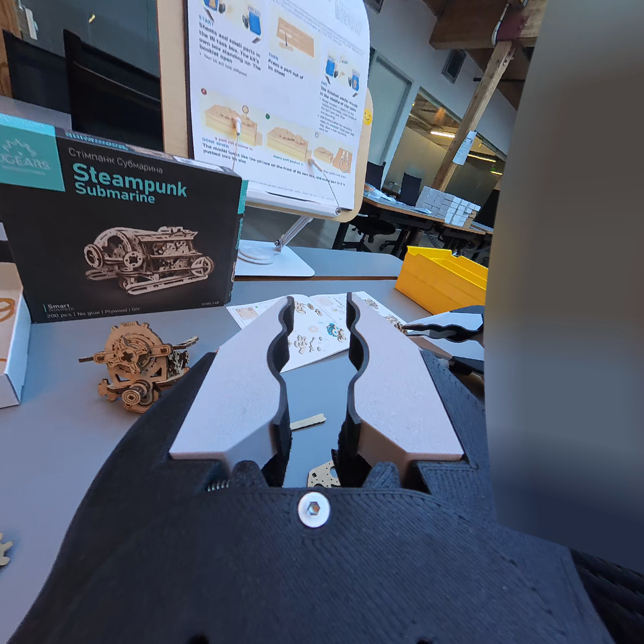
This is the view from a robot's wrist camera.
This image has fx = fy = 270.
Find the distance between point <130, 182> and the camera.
Roughly 243 mm
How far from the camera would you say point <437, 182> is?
Roughly 4392 mm
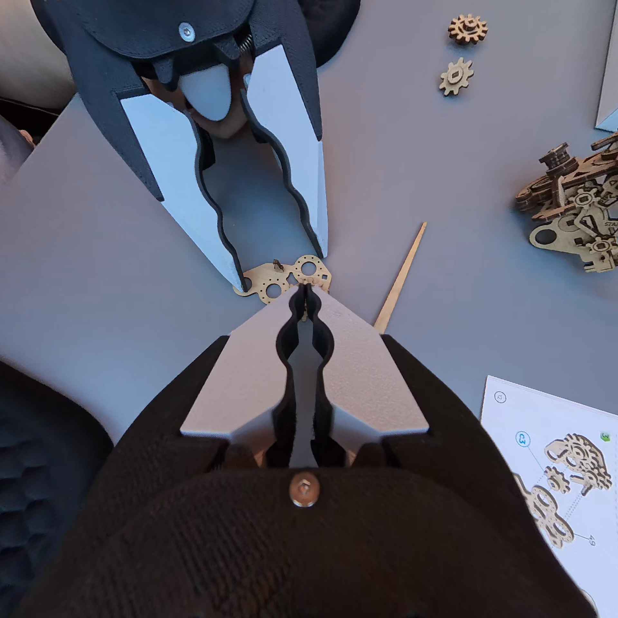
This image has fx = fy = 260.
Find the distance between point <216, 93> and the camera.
Roughly 137 mm
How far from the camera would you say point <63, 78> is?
Roughly 214 mm
